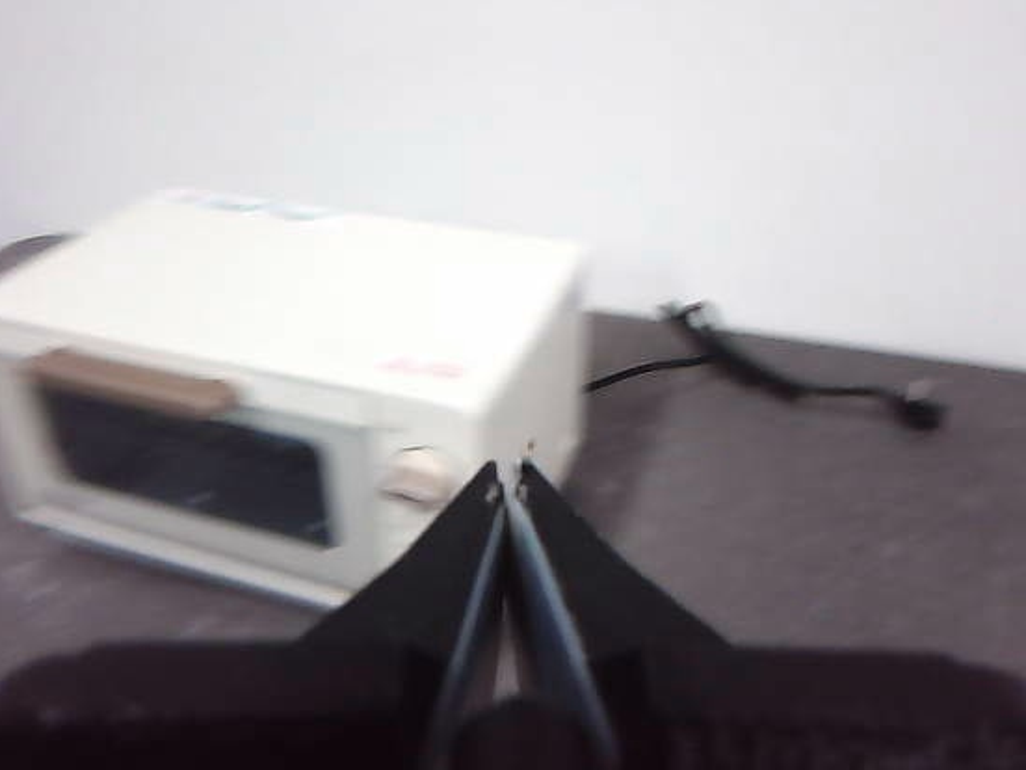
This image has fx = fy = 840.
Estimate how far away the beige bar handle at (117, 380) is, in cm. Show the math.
True size ≈ 12.2 cm
Edge pixels: (31, 363), (233, 405)
Size in the image = √((233 - 31)² + (405 - 363)²) = 206 px
Depth = focal length × true size / size in the image = 840 × 12.2 / 206 = 49.7 cm
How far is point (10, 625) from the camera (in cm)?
55.9
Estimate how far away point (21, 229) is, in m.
1.097
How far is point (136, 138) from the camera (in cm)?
97.2
